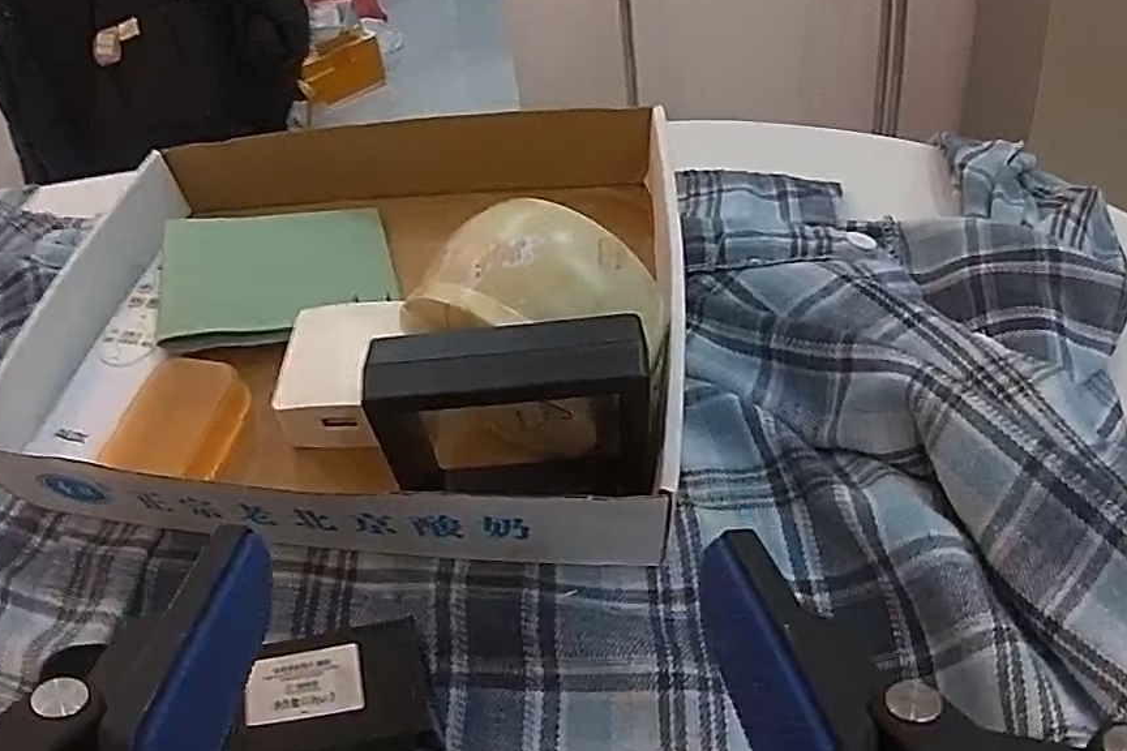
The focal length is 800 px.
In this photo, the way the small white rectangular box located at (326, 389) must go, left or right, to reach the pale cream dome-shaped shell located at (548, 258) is right.
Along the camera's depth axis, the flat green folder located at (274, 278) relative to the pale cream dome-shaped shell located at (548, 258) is farther.
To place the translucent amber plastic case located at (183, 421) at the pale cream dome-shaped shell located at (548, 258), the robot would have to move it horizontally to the right in the image.
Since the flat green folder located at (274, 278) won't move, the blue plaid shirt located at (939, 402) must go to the left in the image to meet it.
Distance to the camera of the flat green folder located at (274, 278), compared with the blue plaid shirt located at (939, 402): farther.
